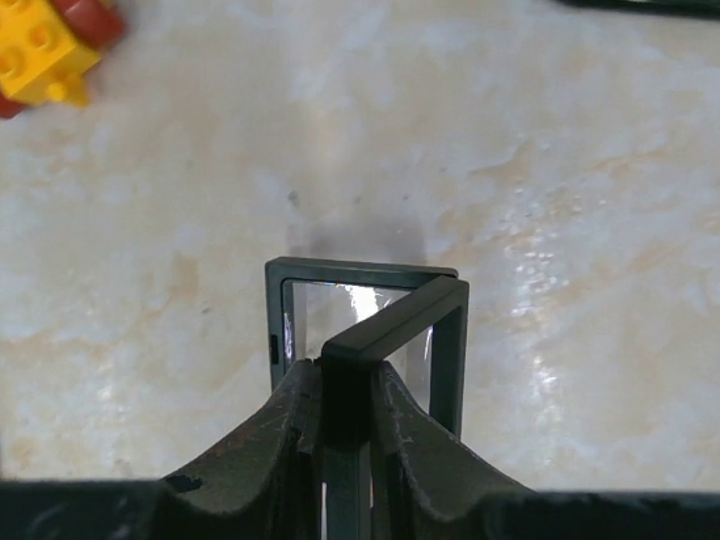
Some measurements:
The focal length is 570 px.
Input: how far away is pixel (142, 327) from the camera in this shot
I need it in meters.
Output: 0.242 meters
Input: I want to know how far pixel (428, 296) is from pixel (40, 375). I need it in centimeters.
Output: 18.3 centimeters
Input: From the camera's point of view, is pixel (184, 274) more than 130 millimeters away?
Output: Yes
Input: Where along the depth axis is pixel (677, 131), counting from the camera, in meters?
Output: 0.221 meters
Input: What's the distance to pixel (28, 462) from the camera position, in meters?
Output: 0.253 meters
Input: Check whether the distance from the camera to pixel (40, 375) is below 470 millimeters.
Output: Yes
